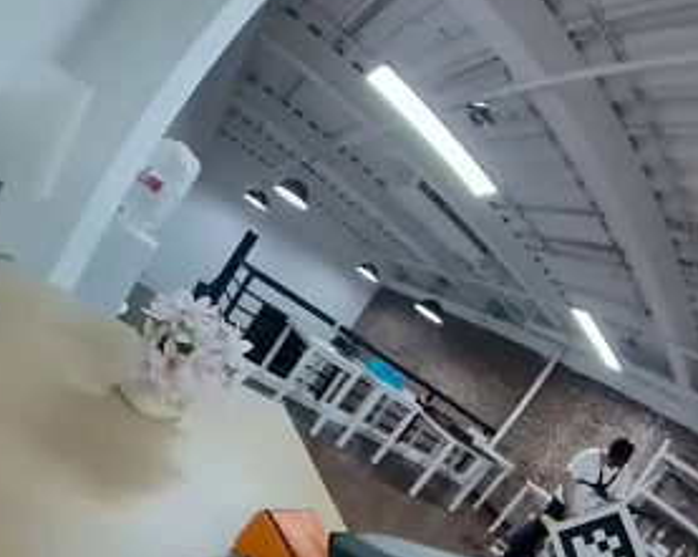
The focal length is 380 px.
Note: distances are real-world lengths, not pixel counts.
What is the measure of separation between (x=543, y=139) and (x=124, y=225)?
9.289 feet

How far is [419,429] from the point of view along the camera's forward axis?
13.443ft

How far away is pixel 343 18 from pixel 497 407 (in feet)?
14.797

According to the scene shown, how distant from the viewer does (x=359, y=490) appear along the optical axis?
2733 mm

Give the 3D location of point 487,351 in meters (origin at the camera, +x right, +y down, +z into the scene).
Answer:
(1.917, 0.953, 5.109)

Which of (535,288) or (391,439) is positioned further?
(535,288)

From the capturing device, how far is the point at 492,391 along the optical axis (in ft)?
15.762

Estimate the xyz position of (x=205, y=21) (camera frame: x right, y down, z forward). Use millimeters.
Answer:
(-400, -799, 1032)

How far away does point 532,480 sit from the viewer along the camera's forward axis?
13.288 feet

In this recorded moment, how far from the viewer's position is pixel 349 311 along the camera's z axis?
4.976 m

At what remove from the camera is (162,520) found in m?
0.334

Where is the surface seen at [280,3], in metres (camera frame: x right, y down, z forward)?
(-0.490, -2.347, 2.950)

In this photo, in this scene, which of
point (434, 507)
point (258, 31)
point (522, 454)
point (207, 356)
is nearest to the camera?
point (207, 356)

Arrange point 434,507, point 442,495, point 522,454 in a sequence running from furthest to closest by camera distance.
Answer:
point 522,454
point 442,495
point 434,507

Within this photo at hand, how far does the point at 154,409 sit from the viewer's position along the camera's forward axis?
20.13 inches

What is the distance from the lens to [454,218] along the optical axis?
178.75 inches

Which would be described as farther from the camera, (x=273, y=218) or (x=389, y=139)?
(x=273, y=218)

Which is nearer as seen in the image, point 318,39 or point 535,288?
point 318,39

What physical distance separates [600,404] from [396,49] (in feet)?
14.328

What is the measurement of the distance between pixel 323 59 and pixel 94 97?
2.729 metres

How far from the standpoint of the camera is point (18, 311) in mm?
511

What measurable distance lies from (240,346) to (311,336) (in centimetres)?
262.6

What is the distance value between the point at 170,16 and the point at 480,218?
11.747 feet
